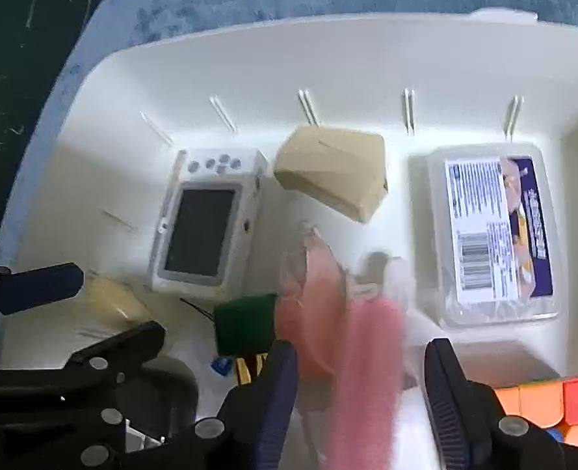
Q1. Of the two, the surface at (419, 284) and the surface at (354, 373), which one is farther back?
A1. As for the surface at (419, 284) and the surface at (354, 373), the farther away is the surface at (419, 284).

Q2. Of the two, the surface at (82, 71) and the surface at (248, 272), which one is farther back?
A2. As for the surface at (82, 71) and the surface at (248, 272), the farther away is the surface at (82, 71).

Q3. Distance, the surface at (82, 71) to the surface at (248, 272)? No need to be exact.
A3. distance from the surface at (82, 71) to the surface at (248, 272) is roughly 13 inches

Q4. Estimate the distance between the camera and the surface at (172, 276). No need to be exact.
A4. The picture puts the surface at (172, 276) at a depth of 9 inches.

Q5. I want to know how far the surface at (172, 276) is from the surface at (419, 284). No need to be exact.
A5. The vector from the surface at (172, 276) to the surface at (419, 284) has a length of 5 inches.

